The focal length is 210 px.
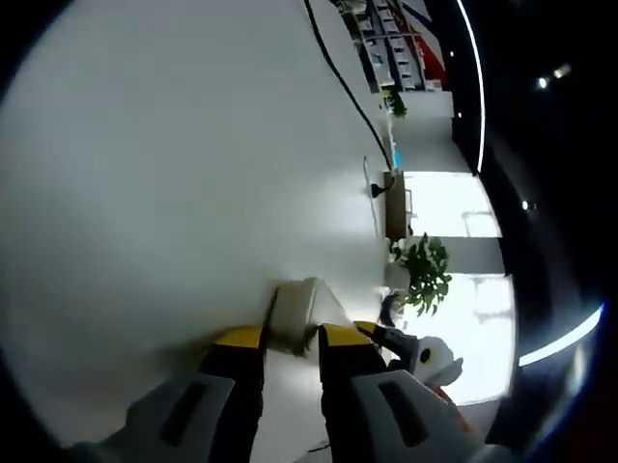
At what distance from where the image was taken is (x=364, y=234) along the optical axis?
1.342 ft

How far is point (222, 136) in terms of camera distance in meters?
0.10

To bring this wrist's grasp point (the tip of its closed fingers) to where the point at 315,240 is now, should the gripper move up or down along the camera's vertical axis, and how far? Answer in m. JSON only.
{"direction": "up", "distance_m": 0.043}

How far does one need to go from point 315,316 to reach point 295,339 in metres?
0.02

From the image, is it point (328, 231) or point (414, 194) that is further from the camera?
point (414, 194)

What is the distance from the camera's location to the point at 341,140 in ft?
0.93

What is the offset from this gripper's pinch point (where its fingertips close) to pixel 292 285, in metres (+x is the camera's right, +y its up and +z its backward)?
(-0.004, 0.014, -0.016)

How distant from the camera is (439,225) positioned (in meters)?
2.72

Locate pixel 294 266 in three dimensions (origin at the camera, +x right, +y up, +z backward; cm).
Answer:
(-0.6, -2.7, -16.6)

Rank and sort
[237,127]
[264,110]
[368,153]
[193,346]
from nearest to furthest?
[193,346]
[237,127]
[264,110]
[368,153]

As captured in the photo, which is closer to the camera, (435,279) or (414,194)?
(435,279)

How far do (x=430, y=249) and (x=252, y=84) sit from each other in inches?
40.65

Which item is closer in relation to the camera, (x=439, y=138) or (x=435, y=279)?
(x=435, y=279)

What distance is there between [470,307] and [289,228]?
288.6 centimetres

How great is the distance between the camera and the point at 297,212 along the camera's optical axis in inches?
6.73

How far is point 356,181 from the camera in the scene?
14.02 inches

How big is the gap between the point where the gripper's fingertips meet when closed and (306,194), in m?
0.10

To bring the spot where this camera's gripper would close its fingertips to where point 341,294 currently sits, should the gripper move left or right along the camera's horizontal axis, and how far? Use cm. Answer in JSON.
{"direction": "right", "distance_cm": 5.9}

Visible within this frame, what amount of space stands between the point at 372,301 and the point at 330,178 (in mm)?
441

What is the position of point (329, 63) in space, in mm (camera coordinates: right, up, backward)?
(45, 274, -242)

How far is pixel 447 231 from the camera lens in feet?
8.54

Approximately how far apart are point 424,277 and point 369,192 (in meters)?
0.65

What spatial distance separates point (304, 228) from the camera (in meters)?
0.18

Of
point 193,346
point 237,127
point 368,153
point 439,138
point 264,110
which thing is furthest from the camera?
point 439,138

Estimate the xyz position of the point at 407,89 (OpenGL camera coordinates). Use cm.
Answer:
(248.1, 341.1, -345.4)

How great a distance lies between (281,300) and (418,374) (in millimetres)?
243

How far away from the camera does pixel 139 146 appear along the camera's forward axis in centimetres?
5.7
